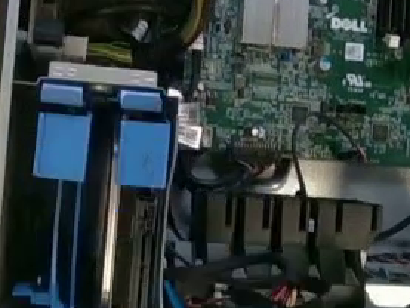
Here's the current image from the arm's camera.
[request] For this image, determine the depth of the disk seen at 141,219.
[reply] about 24.1 centimeters
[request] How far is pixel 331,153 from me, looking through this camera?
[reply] about 39.9 centimeters
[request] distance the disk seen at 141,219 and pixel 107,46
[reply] about 10.0 centimeters
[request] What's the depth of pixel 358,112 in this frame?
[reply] about 39.5 centimeters
